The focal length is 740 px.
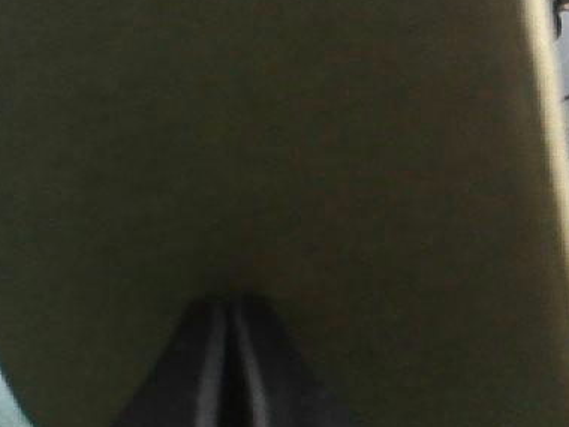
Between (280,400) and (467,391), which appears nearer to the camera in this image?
(280,400)

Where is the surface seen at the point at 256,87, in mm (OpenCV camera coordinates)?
(-4, -19, 108)

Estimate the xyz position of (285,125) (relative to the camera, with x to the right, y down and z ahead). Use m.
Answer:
(0.000, -0.013, 0.111)

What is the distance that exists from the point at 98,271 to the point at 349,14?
61 mm

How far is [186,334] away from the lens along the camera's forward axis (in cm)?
10.2

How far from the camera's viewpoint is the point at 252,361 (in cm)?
9.6

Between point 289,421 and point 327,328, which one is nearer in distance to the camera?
point 289,421

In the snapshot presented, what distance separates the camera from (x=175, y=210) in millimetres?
119

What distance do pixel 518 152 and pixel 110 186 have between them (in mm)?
63

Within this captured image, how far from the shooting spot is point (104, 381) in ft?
0.452

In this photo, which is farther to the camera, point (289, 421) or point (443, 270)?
point (443, 270)

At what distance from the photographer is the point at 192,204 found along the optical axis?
0.118m

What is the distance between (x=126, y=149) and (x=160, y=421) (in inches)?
1.91

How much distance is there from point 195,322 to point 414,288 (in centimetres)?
3.6

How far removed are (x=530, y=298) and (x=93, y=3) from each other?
80 millimetres

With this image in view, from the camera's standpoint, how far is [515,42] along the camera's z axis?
0.103 metres

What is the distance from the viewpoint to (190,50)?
10.7cm

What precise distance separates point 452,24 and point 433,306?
0.147 feet

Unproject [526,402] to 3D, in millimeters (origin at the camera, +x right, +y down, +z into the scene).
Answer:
(39, 30, 128)

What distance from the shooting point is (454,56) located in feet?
0.342

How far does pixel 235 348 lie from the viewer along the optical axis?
0.331ft
